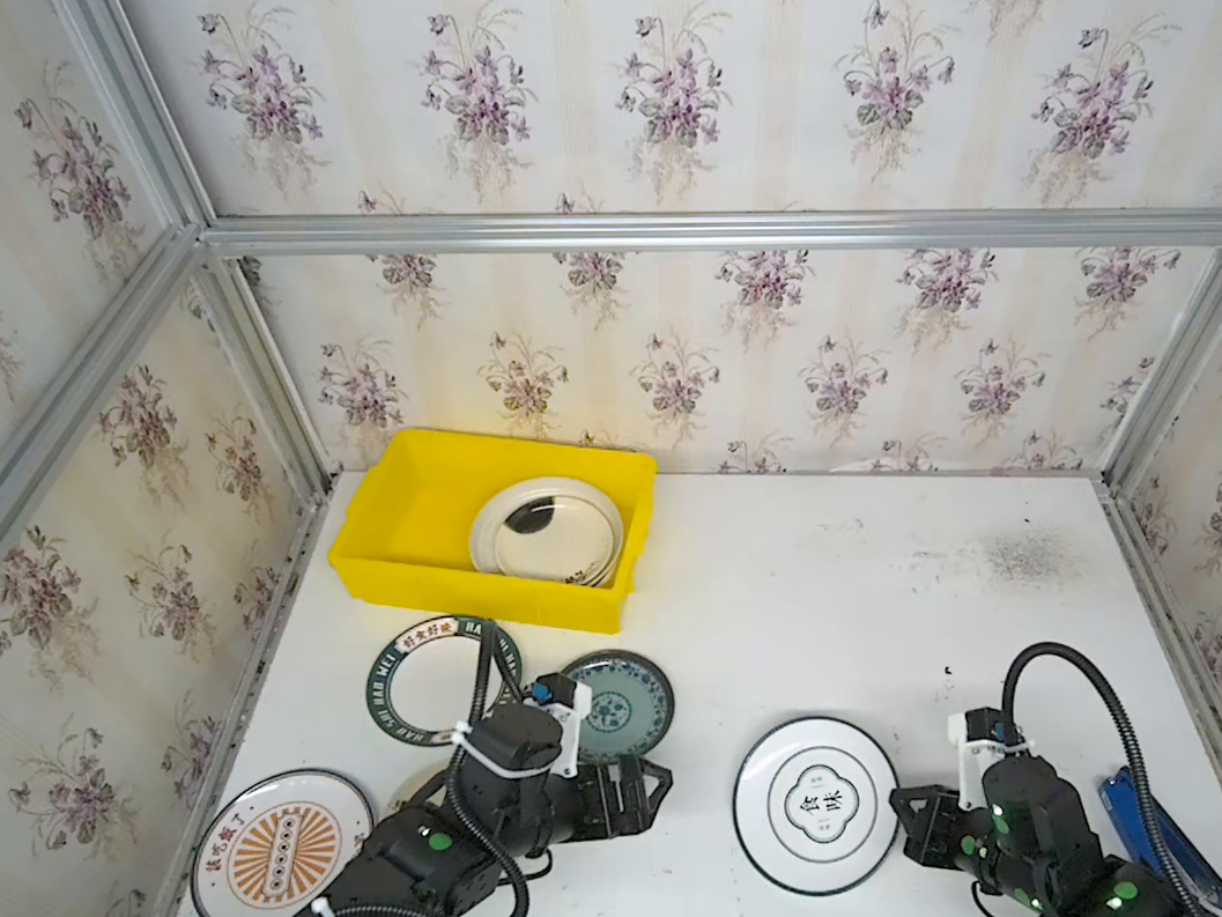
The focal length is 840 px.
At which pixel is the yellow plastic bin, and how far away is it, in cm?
(520, 531), 110.9 cm
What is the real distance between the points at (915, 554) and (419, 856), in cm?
78.2
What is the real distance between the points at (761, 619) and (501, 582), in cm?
33.3
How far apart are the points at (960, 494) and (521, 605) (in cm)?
65.7
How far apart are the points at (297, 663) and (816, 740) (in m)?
0.64
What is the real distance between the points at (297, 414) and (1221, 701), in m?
1.27
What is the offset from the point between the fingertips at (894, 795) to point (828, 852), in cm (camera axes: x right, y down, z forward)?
-6.4, 6.1, 1.1
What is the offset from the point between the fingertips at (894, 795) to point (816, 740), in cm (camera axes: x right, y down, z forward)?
-6.8, -4.0, 6.5
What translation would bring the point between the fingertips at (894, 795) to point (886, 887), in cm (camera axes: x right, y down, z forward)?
-0.3, 10.1, 2.1
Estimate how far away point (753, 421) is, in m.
1.23
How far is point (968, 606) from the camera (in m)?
1.10
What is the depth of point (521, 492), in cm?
114.8
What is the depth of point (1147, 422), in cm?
119.9
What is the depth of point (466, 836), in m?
0.61
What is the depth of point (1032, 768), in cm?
66.2
